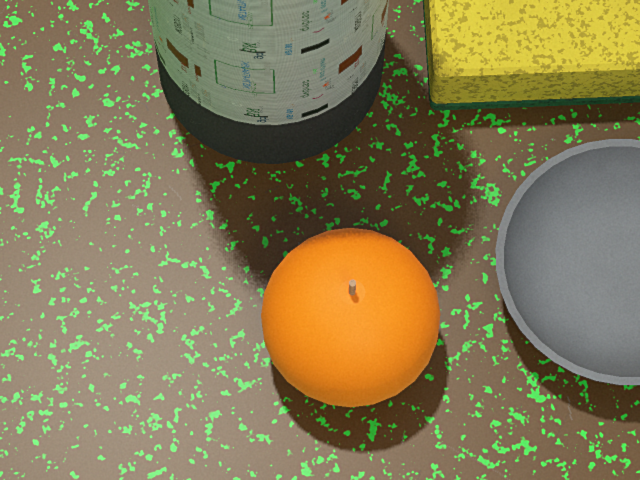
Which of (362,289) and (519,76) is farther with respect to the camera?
(519,76)

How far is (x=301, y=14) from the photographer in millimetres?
778

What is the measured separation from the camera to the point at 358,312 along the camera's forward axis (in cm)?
82.1

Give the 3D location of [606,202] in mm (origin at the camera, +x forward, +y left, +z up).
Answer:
(892, -109, 14)

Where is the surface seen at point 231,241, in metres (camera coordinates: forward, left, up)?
(0.892, 0.034, -0.001)

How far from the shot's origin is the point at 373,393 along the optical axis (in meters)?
0.834

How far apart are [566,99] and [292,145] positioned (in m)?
0.109

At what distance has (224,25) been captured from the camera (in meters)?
0.787

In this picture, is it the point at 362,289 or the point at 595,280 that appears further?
the point at 595,280

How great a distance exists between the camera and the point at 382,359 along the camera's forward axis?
0.825m

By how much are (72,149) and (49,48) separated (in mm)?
44

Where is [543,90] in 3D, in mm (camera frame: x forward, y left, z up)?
(895, -85, 57)

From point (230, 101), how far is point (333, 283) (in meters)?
0.079

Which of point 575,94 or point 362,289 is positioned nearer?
point 362,289

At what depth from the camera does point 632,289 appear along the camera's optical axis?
0.882 m

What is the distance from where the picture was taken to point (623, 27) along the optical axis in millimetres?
883

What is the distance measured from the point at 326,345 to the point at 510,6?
0.156 meters

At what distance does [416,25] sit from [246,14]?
0.160m

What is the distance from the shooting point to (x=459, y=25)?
2.898 feet

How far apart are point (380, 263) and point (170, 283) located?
0.097 meters

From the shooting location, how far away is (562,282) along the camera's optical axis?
0.883 metres
